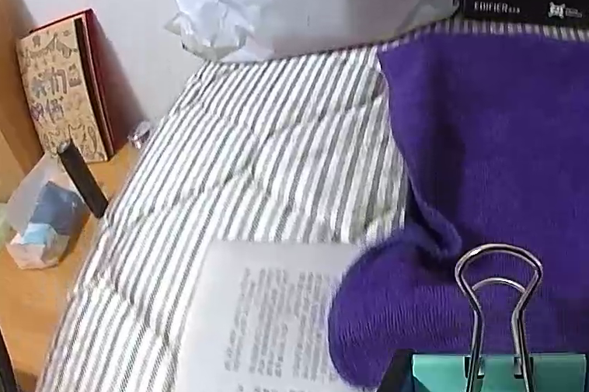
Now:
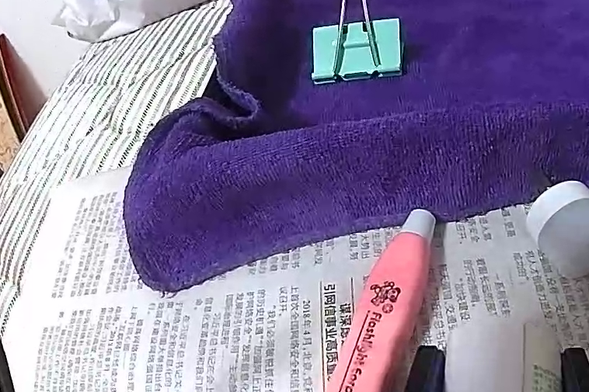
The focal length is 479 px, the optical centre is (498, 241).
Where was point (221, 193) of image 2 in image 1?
[442, 328]
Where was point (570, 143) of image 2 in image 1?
out of view
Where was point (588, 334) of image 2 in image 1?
out of view
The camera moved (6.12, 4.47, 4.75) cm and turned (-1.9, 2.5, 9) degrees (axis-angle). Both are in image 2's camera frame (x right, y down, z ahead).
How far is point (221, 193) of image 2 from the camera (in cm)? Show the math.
In image 1: (442, 328)
Lens distortion: too large to triangulate
Estimated depth ≈ 12.8 cm
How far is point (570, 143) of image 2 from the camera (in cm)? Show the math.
In image 1: out of view, so can't triangulate
Estimated depth ≈ 14.6 cm
